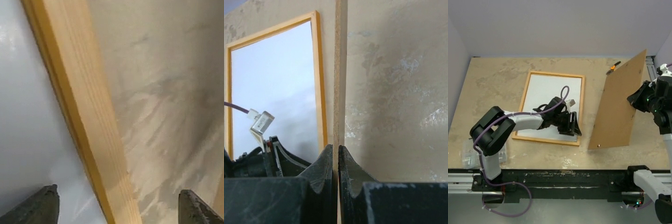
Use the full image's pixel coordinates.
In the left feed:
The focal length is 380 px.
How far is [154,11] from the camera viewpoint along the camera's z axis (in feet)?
0.558

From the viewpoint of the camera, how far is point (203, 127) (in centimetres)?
22.8

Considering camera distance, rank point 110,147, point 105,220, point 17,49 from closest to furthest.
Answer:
point 17,49, point 110,147, point 105,220

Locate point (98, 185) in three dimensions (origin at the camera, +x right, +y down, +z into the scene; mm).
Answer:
(-6, 33, 172)

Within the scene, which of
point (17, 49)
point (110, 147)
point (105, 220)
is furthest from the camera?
point (105, 220)

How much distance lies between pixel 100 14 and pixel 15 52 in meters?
0.039

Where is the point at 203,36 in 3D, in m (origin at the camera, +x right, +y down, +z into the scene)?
(0.048, -0.040, 0.200)

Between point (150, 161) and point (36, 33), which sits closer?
point (36, 33)

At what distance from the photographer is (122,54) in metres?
0.165

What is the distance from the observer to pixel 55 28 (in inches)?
5.12

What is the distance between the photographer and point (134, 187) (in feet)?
0.649

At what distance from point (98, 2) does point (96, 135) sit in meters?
0.052

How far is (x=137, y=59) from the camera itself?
0.564ft

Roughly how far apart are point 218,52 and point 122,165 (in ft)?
0.292

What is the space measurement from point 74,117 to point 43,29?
1.44 inches

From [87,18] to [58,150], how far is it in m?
0.053

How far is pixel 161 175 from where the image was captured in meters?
0.212

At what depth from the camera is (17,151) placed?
0.141 m

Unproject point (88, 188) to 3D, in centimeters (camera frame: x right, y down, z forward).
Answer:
(-1.0, 3.5, 17.3)

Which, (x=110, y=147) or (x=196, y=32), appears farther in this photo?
(x=196, y=32)

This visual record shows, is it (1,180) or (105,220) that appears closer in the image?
(1,180)

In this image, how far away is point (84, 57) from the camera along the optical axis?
0.142 m

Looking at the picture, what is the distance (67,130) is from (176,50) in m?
0.071
